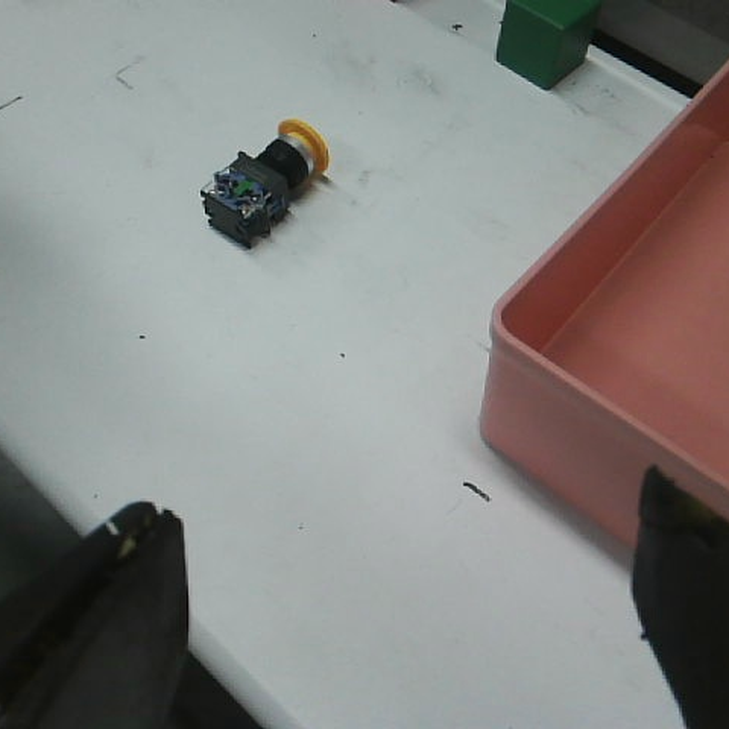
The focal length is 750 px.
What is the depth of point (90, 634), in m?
0.086
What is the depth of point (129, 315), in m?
0.408
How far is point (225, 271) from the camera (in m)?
0.429
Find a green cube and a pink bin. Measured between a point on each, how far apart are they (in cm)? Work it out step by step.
Green cube: at (544, 34), depth ≈ 50.5 cm
Pink bin: at (693, 334), depth ≈ 42.1 cm
Gap in the image plane ≈ 21.4 cm
Depth gap = 50.5 - 42.1 = 8.4 cm
Distance = sqrt(gap in the image plane^2 + depth gap^2) = sqrt(21.4^2 + 8.4^2) = 23.0 cm
